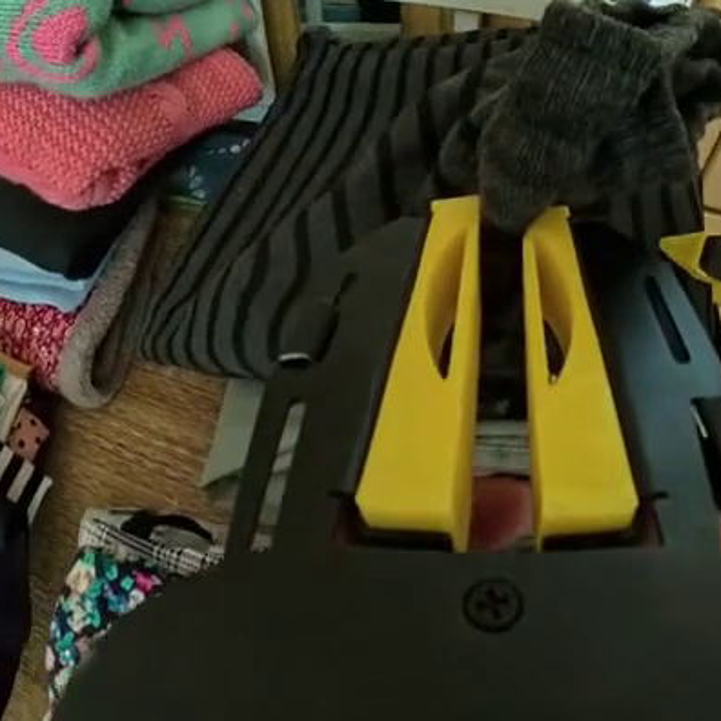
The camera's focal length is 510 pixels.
I'm wondering how far pixel x=68, y=479 is from pixel x=84, y=354. Answer in millimeters. Answer in a sentence. Answer: My estimate is 171 millimeters.
how much deeper in the frame is pixel x=84, y=354 than pixel x=619, y=470
Answer in millimeters. Answer in a sentence. Answer: The gap is 532 millimeters.
ok so pixel x=414, y=534 and pixel x=68, y=479, which one is further away from the camera in this shot
Answer in a sentence. Answer: Pixel x=68, y=479 is further away.
